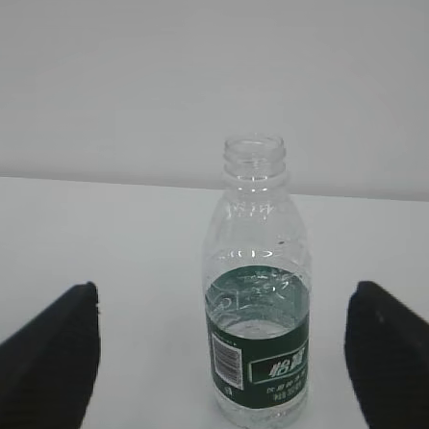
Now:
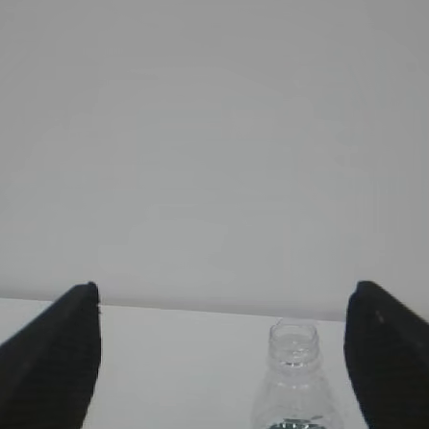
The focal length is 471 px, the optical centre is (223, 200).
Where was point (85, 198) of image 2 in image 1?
[18, 49]
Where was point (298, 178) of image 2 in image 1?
[269, 24]
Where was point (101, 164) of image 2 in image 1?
[34, 4]
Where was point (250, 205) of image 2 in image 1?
[213, 59]
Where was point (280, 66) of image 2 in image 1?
out of view
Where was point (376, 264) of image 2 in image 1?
[350, 131]
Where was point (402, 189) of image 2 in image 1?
[387, 37]
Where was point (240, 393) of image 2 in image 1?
[196, 259]
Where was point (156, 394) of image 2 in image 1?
[103, 261]
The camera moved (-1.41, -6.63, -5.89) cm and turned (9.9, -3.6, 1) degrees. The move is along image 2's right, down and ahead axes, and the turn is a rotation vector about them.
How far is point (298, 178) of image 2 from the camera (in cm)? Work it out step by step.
In image 1: (269, 24)
Lens distortion: small
Without the rotation = (269, 24) rotated by (-9.9, 3.6, -1) degrees = (294, 110)
Shift in y = 110 - 178 = -68 px
Pixels from centre = 110 - 200 = -90 px
Depth = (focal length · move down - pixels from centre · move ahead) / shift = (471 · (-6.63) - (-90) · (-5.89)) / (-68) = (-3122.73 - 530.1) / (-68) = -3652.83 / (-68) = 53.7 cm
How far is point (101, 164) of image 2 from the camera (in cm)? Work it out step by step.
In image 1: (34, 4)
Lens distortion: small
Without the rotation = (34, 4) rotated by (-9.9, 3.6, -1) degrees = (74, 100)
Shift in y = 100 - 164 = -64 px
Pixels from centre = 100 - 200 = -100 px
Depth = (focal length · move down - pixels from centre · move ahead) / shift = (471 · (-6.63) - (-100) · (-5.89)) / (-64) = (-3122.73 - 589) / (-64) = -3711.73 / (-64) = 58.0 cm
